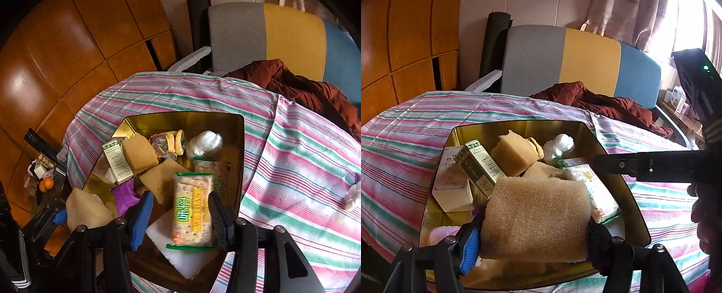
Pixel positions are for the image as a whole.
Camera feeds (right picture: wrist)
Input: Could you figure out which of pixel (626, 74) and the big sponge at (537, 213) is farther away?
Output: Farther: pixel (626, 74)
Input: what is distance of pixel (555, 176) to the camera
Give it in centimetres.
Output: Around 23.1cm.
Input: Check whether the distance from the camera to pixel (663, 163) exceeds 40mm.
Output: Yes.
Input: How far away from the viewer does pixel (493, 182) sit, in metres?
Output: Its depth is about 0.175m.
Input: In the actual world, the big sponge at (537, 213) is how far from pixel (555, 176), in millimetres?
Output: Roughly 136mm.
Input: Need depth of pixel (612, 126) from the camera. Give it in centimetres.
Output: 46.6cm, roughly.
